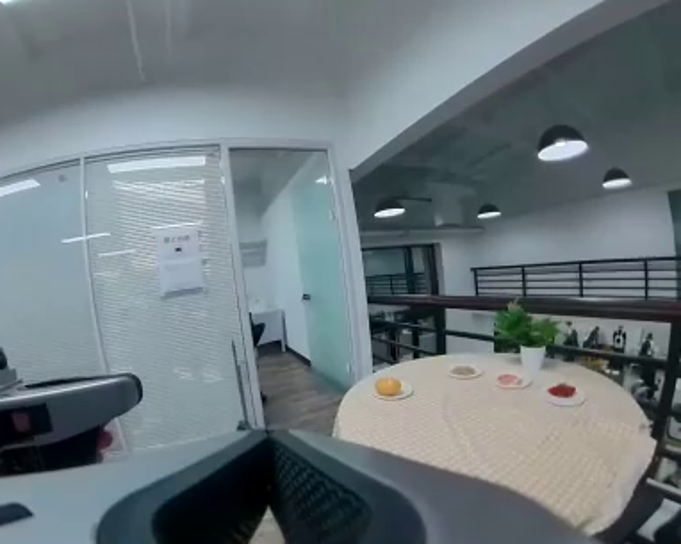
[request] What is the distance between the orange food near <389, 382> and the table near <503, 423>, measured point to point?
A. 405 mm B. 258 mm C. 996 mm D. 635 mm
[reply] A. 405 mm
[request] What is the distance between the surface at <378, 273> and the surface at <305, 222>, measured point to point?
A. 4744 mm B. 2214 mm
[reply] A. 4744 mm
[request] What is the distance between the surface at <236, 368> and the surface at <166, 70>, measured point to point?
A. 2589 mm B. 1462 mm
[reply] A. 2589 mm
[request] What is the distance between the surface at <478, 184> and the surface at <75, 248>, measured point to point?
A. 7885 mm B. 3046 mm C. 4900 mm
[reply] A. 7885 mm
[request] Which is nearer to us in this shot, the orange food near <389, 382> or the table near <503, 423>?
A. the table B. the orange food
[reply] A. the table
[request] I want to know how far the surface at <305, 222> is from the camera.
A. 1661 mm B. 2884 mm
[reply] B. 2884 mm
